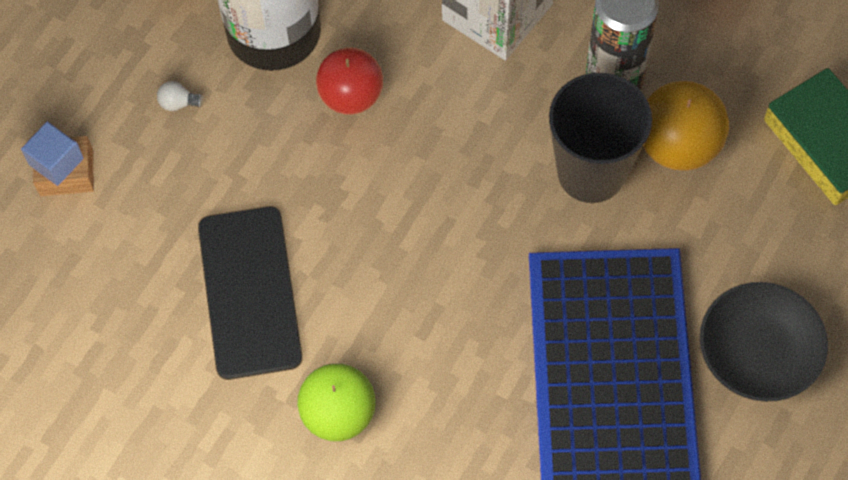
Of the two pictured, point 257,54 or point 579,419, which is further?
point 257,54

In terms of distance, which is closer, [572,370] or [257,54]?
[572,370]

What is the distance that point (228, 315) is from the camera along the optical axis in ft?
4.966

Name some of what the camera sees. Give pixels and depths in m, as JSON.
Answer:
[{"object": "cup", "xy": [597, 132], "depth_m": 1.563}, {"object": "phone", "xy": [249, 293], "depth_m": 1.521}]

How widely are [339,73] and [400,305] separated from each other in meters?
0.211

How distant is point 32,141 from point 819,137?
0.681m

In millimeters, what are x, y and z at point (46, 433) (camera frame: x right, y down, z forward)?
(-315, 162, 1482)

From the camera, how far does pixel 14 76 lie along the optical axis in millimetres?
1620

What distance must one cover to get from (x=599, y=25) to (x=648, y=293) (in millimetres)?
230

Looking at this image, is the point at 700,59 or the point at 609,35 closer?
the point at 609,35

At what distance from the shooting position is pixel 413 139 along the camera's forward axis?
5.209ft

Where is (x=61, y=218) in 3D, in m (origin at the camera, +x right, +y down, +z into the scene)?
(-0.319, -0.019, 1.562)

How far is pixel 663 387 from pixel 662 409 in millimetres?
18

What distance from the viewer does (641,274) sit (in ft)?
4.967

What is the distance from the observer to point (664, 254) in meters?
1.524

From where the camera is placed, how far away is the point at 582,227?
1550mm

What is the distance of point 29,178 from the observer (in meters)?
1.578

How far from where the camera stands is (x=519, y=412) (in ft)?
4.867
